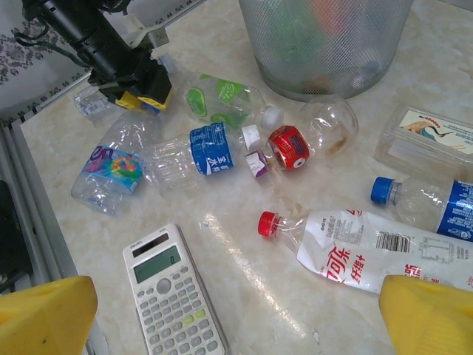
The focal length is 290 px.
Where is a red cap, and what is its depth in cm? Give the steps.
Position in the image: (267, 224)
Endpoints: (262, 236), (269, 212)
Span in the image = sqrt((269 - 262)^2 + (236 - 212)^2) = 25 px
True span ≈ 2.9 cm
Depth = focal length * true span / span in the image = 290 * 2.9 / 25 = 33.6 cm
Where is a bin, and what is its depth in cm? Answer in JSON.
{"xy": [326, 44], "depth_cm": 34.3}
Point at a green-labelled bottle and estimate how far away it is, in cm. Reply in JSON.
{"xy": [222, 103], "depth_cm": 40.4}
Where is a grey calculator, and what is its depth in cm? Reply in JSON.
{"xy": [174, 296], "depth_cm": 33.0}
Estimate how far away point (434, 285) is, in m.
0.083
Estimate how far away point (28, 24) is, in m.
0.563
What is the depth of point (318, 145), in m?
0.364
